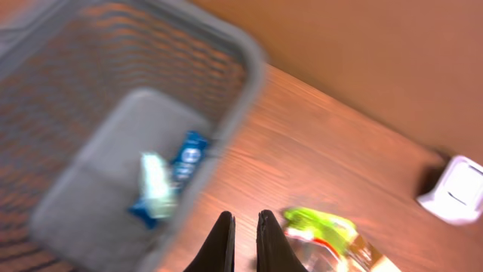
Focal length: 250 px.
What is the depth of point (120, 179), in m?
0.489
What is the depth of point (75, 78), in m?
0.402
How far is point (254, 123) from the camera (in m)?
0.600
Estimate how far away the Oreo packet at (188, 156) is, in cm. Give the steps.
Actual size ≈ 12.1 cm
Edge pixels: (173, 189), (200, 134)
Apparent size = √((200 − 173)² + (189 − 134)²) = 61 px
Depth = focal length × actual size ÷ apparent size = 250 × 12.1 ÷ 61 = 49.6 cm
